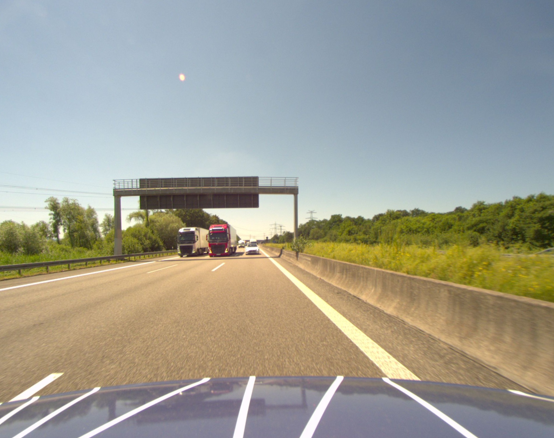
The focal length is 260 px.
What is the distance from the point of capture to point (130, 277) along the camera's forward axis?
12777 mm

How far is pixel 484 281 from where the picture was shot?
15.7ft

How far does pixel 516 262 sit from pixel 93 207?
83.6 metres

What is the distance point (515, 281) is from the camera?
14.5ft

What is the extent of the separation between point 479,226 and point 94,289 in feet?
287

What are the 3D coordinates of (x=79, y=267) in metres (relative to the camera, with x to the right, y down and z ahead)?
(-15.82, 3.82, 18.87)

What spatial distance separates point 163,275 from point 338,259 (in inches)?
375

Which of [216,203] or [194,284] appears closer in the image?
[194,284]

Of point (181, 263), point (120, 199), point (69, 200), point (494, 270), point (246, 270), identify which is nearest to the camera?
point (494, 270)

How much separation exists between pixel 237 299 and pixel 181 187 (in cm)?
2300

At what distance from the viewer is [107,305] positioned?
21.9 ft

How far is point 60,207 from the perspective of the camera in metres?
51.1

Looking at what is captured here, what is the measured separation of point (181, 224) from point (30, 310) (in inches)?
2108

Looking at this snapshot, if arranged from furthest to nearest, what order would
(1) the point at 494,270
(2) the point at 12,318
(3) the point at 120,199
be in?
(3) the point at 120,199 > (2) the point at 12,318 > (1) the point at 494,270

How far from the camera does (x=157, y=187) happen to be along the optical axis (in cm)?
2859

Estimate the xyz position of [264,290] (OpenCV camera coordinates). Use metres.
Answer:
(-0.48, 2.45, 8.64)

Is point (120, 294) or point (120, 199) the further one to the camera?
point (120, 199)

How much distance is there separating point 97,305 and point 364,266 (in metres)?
7.71

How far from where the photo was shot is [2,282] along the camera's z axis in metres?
11.7

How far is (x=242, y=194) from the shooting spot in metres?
29.4

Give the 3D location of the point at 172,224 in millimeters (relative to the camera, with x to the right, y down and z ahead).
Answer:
(-23214, 1206, 54853)

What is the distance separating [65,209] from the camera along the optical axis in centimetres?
5436

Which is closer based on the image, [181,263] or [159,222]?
[181,263]
